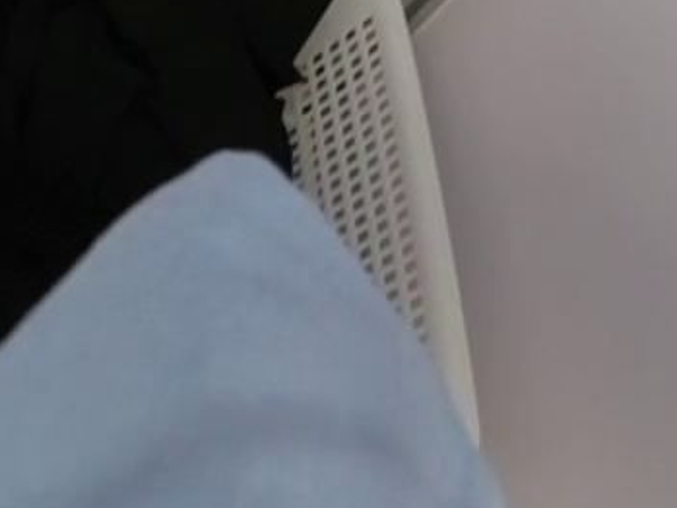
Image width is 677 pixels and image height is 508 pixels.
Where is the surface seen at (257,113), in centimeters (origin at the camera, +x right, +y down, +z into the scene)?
(-4.4, -7.7, 53.4)

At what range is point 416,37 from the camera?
2.145ft

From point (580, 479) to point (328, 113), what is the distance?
0.260 metres

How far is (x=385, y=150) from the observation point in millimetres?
543

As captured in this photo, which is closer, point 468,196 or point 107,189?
point 107,189

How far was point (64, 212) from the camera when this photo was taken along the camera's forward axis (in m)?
0.439

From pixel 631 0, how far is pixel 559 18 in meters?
0.053

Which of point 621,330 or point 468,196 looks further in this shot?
point 468,196

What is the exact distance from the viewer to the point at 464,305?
1.825ft

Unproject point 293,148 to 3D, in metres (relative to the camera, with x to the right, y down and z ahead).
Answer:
(-0.027, -0.064, 0.598)

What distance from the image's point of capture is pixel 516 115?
551 mm

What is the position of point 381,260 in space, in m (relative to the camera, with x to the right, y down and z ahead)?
(0.022, 0.004, 0.520)

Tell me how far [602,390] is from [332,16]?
0.921 ft

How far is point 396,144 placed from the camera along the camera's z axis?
0.537 m

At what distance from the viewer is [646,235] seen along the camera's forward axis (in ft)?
1.491

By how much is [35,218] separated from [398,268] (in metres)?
0.187

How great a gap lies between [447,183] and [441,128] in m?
0.038

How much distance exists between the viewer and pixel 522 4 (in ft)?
1.857

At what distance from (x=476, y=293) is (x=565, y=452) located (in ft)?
0.374

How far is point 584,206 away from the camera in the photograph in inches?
19.37
